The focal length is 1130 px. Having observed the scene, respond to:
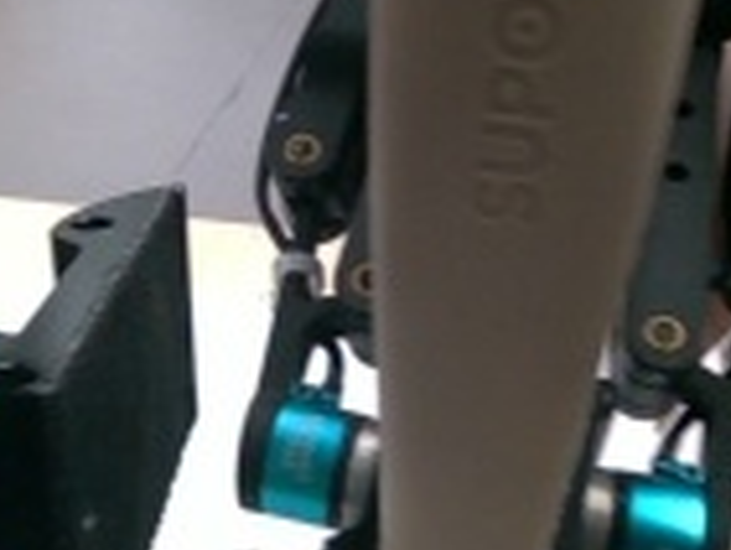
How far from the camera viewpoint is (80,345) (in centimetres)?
8.1

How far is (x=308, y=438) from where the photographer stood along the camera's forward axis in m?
0.140

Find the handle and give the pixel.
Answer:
[510, 168]

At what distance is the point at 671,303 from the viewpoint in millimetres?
150

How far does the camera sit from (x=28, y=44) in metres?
2.560

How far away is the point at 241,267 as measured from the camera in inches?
26.23

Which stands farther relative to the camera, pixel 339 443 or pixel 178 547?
pixel 178 547

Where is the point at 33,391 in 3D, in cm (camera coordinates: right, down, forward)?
(-2.2, 0.8, 7.5)

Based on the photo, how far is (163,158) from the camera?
2.104 metres

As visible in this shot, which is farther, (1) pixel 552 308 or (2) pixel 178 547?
(2) pixel 178 547

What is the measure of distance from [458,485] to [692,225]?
69 millimetres

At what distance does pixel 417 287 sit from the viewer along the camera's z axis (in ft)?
0.292

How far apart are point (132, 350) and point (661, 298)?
0.082m

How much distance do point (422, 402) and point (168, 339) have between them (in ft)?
0.095

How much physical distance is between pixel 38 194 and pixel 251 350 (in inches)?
58.61

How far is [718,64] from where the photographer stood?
15.7 centimetres

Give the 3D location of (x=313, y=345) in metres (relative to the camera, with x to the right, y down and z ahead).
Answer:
(-0.007, 0.009, 0.155)
